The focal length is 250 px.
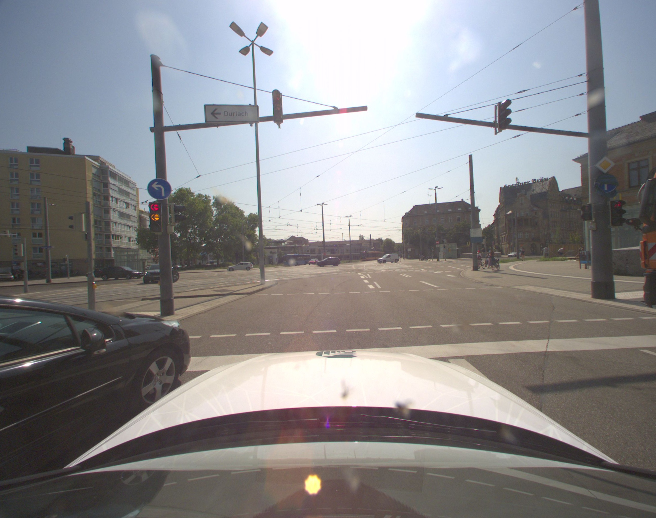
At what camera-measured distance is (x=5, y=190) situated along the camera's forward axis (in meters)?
44.2

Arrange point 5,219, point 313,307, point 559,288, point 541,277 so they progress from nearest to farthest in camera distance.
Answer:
point 313,307, point 559,288, point 541,277, point 5,219

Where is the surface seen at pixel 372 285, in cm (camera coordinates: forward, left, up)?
(1355, -223, -153)

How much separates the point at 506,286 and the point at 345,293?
803 cm

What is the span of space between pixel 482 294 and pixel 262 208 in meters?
12.1

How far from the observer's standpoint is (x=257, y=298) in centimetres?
985

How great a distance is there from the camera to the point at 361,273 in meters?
22.1

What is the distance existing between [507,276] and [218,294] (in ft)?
56.3

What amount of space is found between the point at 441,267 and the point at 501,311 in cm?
2354

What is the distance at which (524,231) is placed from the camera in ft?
253

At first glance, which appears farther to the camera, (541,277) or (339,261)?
(339,261)

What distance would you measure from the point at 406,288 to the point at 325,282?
5491 mm

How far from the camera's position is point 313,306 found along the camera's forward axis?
7.85 m

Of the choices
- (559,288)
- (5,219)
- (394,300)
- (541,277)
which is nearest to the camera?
(394,300)

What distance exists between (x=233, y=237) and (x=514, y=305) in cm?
6384

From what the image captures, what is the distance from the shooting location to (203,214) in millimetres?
55898

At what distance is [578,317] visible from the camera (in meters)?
5.90

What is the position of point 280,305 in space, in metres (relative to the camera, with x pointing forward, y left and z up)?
(8.18, 1.74, -1.59)

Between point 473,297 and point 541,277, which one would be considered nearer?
point 473,297

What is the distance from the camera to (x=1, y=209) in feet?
144

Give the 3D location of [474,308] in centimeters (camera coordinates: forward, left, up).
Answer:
(710, -410, -146)

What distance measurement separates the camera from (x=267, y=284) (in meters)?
14.0

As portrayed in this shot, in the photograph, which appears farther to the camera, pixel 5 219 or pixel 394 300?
pixel 5 219
